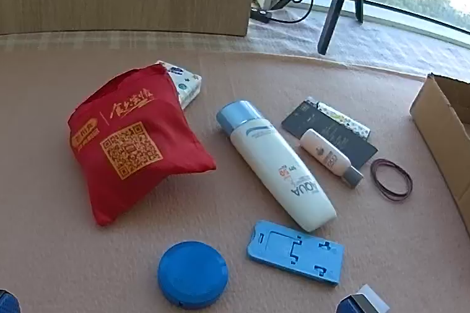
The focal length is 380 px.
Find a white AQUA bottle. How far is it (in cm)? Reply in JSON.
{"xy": [276, 165], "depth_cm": 31.5}
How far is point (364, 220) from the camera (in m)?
0.317
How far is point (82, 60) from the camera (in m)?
0.434
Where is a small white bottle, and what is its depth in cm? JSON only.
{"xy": [332, 157], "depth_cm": 34.1}
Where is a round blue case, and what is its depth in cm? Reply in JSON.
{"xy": [192, 274], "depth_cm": 26.0}
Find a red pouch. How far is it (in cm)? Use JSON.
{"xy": [137, 150], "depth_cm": 28.2}
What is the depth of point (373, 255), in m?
0.294
